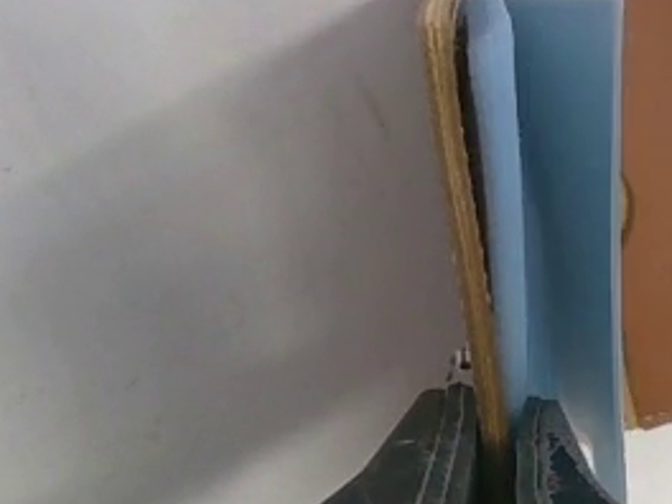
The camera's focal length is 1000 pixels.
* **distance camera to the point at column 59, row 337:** 16.6 centimetres
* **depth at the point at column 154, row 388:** 17.4 centimetres
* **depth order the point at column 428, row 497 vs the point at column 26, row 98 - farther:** the point at column 26, row 98
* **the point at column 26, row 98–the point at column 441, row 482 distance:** 9.0 centimetres
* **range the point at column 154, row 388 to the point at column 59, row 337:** 1.7 centimetres
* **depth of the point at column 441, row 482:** 10.4 centimetres
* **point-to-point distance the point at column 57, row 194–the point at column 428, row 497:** 8.7 centimetres
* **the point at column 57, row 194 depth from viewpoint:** 16.2 centimetres
